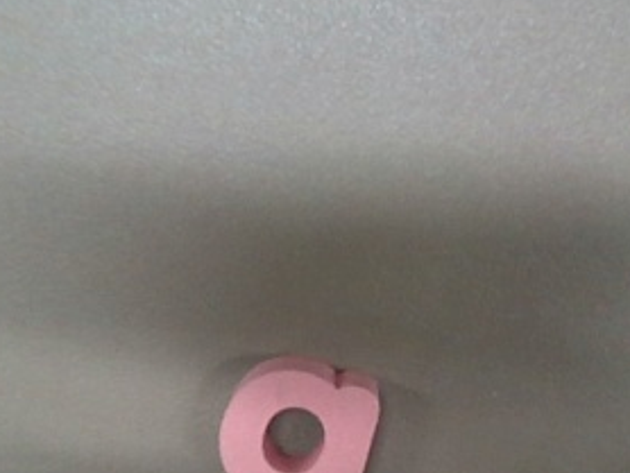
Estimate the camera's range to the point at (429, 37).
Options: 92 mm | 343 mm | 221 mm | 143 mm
143 mm
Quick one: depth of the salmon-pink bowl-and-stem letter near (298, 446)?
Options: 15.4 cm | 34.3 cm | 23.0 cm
15.4 cm
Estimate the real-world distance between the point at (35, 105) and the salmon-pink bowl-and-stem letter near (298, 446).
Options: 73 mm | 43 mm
73 mm
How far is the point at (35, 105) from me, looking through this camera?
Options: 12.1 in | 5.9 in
5.9 in
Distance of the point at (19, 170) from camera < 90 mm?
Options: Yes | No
No
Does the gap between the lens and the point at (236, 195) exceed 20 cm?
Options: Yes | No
No
